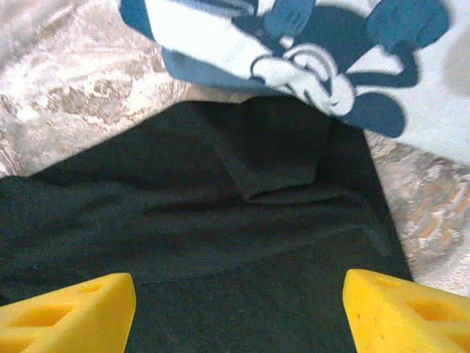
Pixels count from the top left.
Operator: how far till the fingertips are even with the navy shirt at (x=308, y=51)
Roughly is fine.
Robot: The navy shirt at (x=308, y=51) is 6 cm ahead.
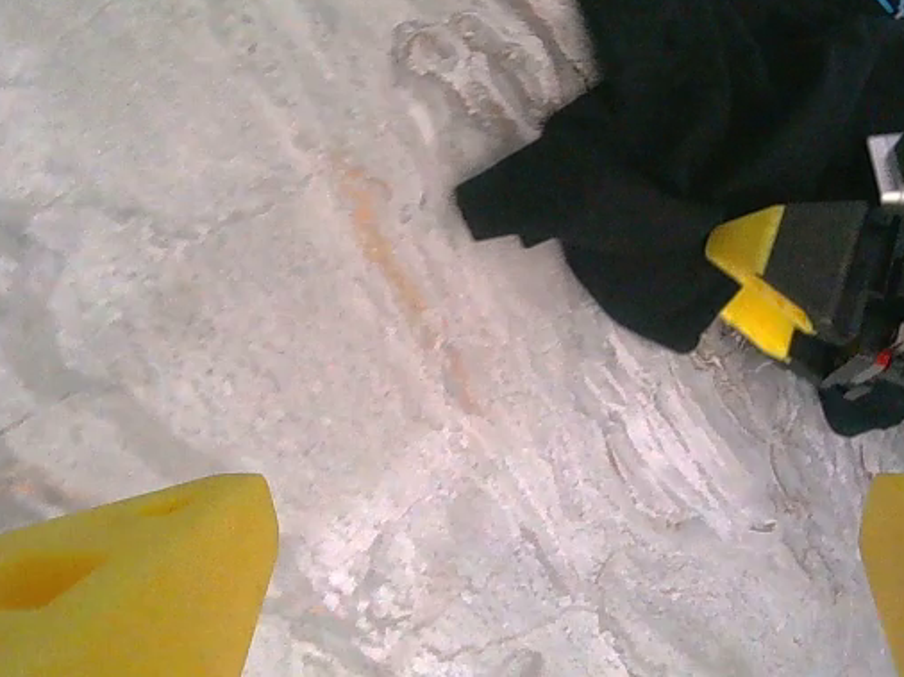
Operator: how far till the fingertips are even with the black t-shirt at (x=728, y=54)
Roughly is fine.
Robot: The black t-shirt at (x=728, y=54) is 30 cm ahead.
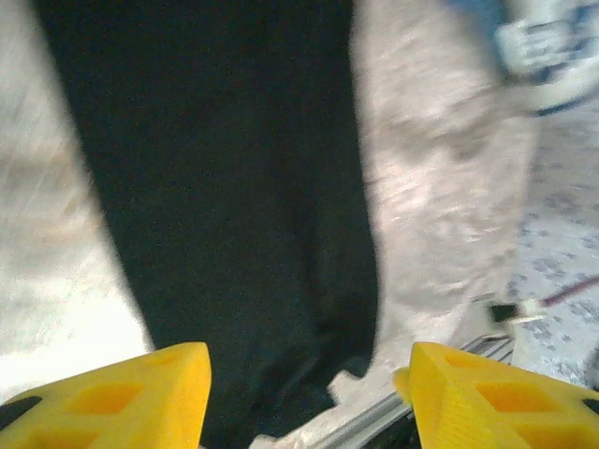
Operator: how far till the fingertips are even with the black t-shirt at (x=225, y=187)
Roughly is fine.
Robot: The black t-shirt at (x=225, y=187) is 17 cm ahead.
